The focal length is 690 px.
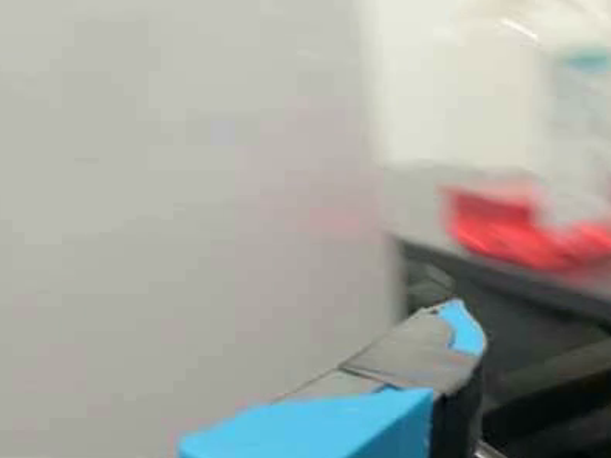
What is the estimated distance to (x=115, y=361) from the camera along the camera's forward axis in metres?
0.295

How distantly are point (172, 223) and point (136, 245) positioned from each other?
17 millimetres

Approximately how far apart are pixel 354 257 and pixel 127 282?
4.55 inches

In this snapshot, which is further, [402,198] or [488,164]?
[402,198]

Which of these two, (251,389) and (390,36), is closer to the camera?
(251,389)

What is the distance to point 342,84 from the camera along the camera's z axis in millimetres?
341

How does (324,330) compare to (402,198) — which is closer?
(324,330)

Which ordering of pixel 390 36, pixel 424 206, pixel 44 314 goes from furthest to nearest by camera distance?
1. pixel 390 36
2. pixel 424 206
3. pixel 44 314

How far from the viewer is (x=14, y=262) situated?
0.273 meters

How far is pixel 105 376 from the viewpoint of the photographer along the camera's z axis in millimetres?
294

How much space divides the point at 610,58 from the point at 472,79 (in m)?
0.062

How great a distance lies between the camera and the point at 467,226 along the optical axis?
34.7 cm

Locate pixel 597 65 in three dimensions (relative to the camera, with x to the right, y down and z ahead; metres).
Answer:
(0.132, -0.074, 0.307)

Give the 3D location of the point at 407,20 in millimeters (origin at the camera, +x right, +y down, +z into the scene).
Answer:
(126, -255, 851)

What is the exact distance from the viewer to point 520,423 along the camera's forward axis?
41.9cm

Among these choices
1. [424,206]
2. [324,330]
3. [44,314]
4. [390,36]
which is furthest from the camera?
[390,36]

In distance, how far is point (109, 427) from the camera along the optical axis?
0.297 metres

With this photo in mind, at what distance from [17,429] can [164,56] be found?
15.9 cm

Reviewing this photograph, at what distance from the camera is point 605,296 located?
0.267 meters

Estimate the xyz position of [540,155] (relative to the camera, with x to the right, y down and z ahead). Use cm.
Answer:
(10.5, -3.3, 30.5)

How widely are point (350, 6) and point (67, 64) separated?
13.8 centimetres

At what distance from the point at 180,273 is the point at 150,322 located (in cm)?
2.4

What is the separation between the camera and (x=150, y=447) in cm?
30.6
